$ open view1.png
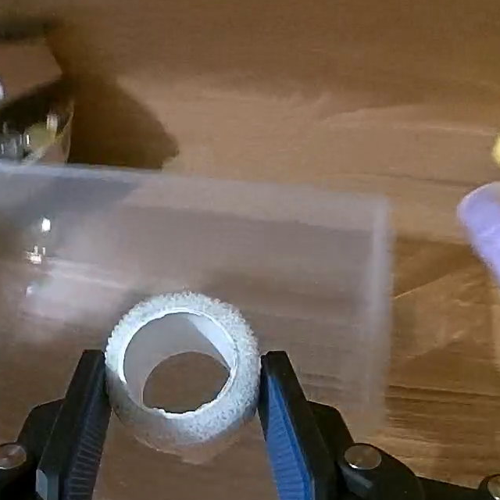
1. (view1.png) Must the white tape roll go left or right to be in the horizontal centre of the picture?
right
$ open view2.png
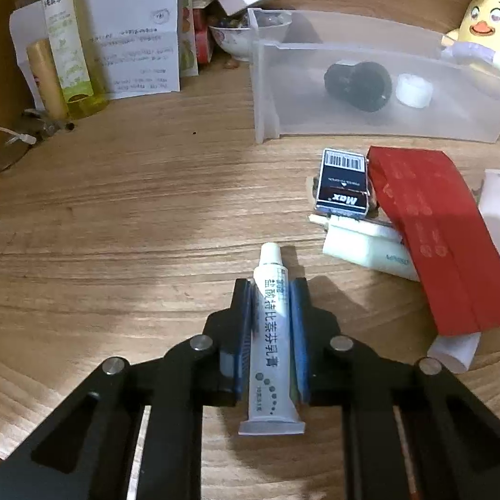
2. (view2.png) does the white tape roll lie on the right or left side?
right
